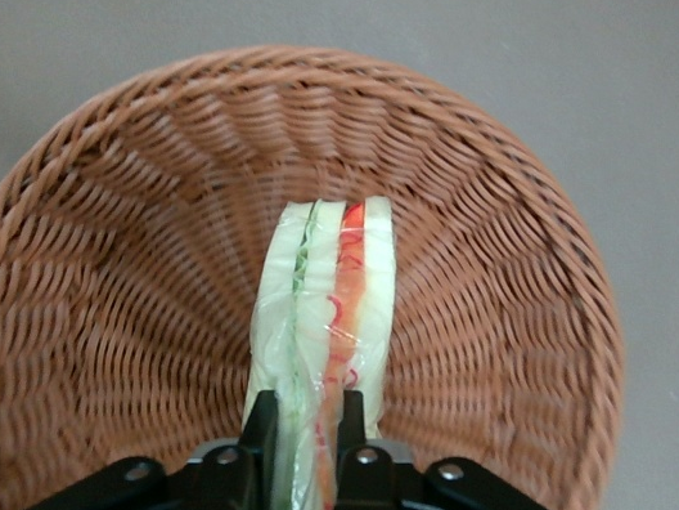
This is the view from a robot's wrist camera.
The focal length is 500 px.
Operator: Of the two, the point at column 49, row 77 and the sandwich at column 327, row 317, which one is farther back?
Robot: point at column 49, row 77
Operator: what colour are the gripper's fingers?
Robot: black
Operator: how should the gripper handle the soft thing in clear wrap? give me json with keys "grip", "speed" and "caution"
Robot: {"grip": "light, on both sides", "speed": "slow", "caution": "don't squeeze hard or it may get squashed and the wrap may tear"}
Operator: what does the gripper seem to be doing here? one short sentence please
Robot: it seems to be picking up a wrapped sandwich from a wicker basket or putting it in there.
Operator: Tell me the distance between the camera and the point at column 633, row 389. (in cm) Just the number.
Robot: 27.0
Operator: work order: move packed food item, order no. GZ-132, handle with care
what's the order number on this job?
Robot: it's GZ-132
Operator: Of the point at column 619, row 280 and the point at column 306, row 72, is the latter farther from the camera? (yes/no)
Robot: No.
